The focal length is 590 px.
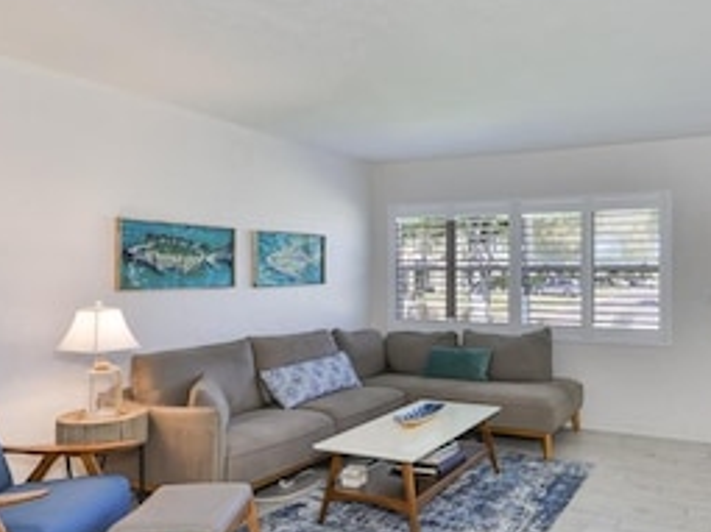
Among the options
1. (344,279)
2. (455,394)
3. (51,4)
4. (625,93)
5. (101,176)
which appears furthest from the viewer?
(344,279)

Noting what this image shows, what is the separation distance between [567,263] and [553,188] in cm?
67

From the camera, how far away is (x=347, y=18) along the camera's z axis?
2.45 m

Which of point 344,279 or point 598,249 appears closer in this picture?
point 598,249

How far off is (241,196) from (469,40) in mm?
2474

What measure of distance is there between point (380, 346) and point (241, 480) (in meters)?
2.23

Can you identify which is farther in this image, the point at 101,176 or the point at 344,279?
the point at 344,279

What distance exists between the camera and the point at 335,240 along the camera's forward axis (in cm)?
554

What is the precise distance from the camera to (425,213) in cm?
563

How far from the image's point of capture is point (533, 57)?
8.97 feet

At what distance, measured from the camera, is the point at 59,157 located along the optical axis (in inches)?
142

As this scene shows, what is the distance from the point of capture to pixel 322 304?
5.39 m

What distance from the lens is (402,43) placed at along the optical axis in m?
2.69

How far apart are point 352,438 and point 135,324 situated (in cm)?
157

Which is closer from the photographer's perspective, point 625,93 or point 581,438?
point 625,93

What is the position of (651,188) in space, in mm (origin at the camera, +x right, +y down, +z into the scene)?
(2461, -636, 4358)

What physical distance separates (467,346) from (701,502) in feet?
7.77

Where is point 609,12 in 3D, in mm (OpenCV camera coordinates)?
(1050, -1021, 2192)

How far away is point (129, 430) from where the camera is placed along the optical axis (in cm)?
328

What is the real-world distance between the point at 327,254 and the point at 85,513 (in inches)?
125

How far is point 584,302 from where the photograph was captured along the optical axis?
15.3 feet

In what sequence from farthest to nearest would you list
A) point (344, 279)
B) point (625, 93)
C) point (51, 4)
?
1. point (344, 279)
2. point (625, 93)
3. point (51, 4)

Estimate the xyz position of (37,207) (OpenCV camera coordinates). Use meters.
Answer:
(-1.55, -0.30, 3.51)
